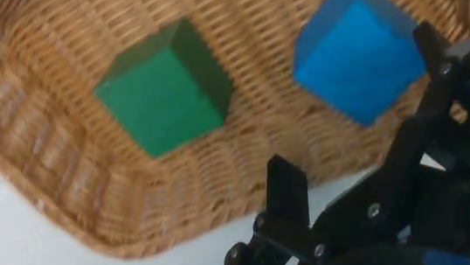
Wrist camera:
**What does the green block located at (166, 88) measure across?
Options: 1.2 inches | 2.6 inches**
2.6 inches

